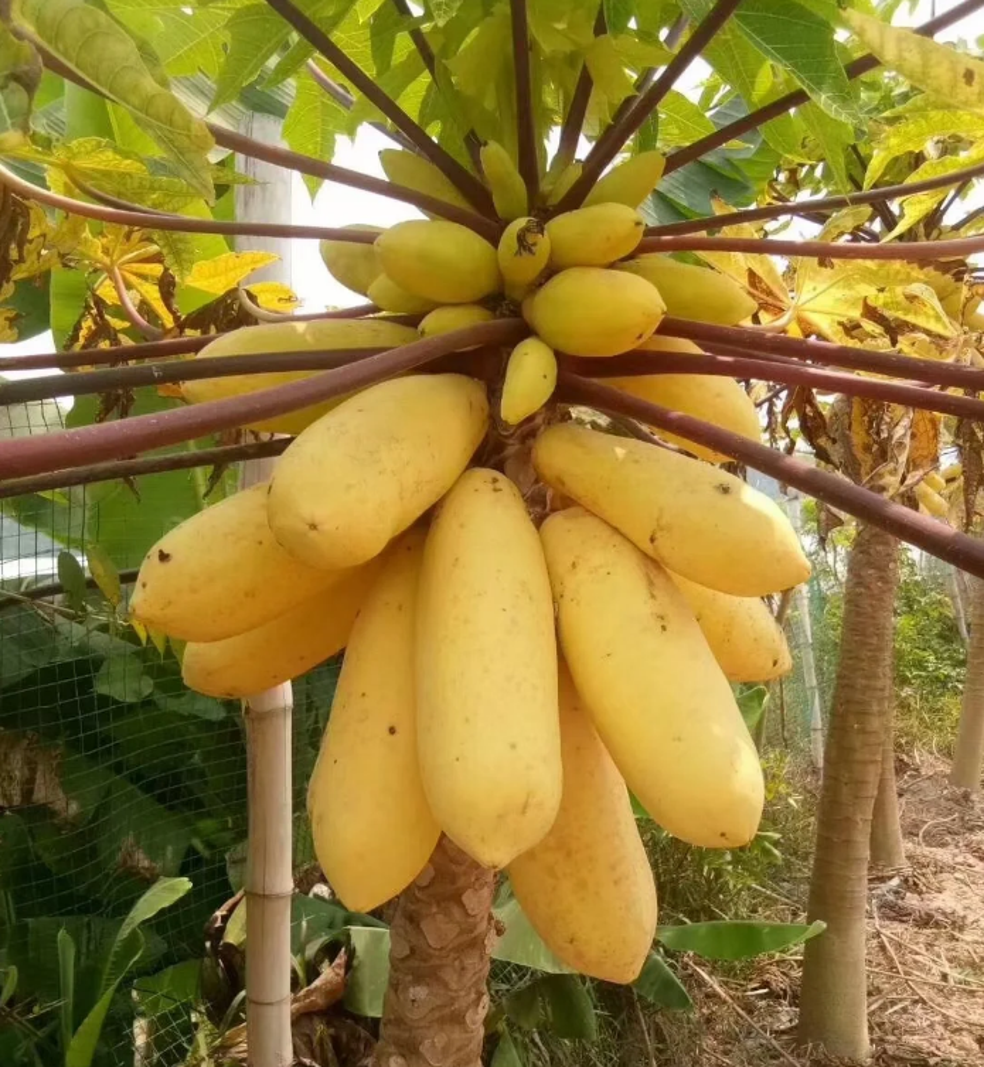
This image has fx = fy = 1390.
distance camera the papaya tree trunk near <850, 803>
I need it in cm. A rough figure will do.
262
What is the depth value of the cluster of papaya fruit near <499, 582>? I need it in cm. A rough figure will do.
110
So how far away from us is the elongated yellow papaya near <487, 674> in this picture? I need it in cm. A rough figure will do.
106
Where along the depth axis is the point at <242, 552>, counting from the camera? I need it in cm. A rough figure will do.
113
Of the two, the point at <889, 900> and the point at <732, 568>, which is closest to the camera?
point at <732, 568>
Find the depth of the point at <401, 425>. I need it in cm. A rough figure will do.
112
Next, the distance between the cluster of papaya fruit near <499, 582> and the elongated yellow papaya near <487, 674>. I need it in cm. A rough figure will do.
8
